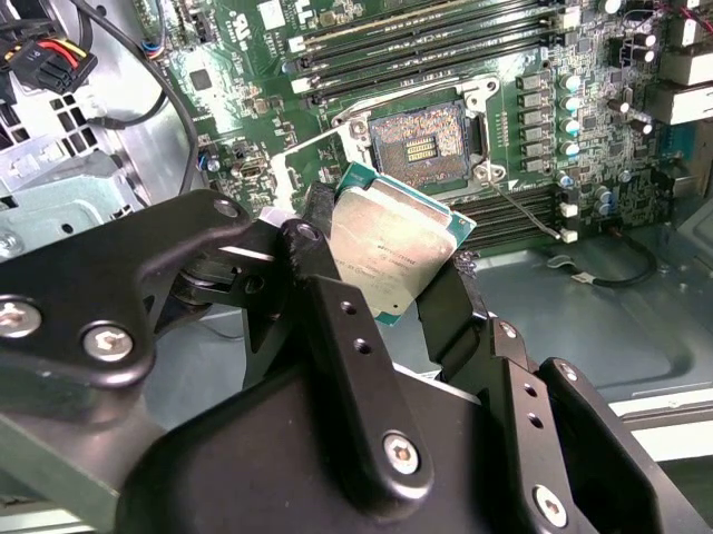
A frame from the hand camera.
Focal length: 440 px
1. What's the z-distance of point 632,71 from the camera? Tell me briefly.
The depth at point 632,71 is 25.7 centimeters.
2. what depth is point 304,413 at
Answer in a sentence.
From the viewpoint of this photo, point 304,413 is 7.1 centimeters away.
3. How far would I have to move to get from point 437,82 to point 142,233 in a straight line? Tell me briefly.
The distance from point 437,82 to point 142,233 is 22.2 centimeters.
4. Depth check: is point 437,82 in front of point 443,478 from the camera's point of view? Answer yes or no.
no
